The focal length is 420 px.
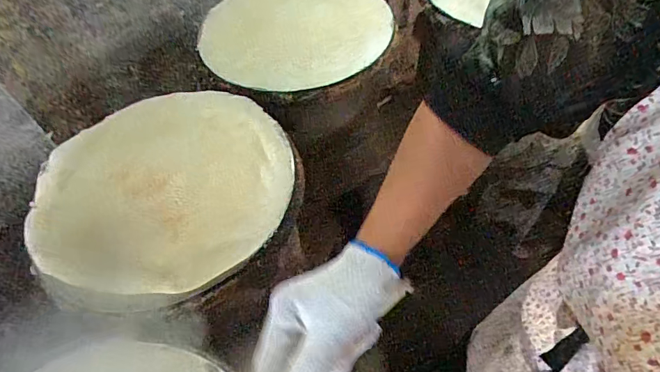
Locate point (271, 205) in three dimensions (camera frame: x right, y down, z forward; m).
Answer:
(-0.084, 0.028, 0.593)

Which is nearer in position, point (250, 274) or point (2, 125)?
point (250, 274)

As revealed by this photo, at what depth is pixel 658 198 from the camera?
22.9 centimetres

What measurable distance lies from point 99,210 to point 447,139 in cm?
51.2

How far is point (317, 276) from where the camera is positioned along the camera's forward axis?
1.174ft

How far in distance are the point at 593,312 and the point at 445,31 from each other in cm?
66.3

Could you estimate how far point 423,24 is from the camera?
33.58 inches

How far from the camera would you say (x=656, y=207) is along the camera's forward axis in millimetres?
231

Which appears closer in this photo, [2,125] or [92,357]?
[92,357]

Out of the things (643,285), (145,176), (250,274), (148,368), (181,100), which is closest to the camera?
(643,285)

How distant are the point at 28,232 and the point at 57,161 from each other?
12.7 cm

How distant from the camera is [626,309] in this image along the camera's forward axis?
0.256 m

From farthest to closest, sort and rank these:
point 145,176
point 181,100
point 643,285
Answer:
point 181,100, point 145,176, point 643,285

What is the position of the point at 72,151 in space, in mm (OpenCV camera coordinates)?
(-417, -56, 672)

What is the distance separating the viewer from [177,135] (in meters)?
0.666

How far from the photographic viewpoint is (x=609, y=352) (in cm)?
27.4

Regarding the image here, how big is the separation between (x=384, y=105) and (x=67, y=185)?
0.570 m

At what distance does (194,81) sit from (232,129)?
0.482 meters

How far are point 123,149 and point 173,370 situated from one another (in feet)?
1.210

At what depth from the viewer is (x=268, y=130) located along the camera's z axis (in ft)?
2.211

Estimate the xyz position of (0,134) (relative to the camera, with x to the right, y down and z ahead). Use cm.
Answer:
(-55.4, -8.6, 69.8)

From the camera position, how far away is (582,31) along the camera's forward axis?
0.267 m

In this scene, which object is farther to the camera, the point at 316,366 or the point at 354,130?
the point at 354,130
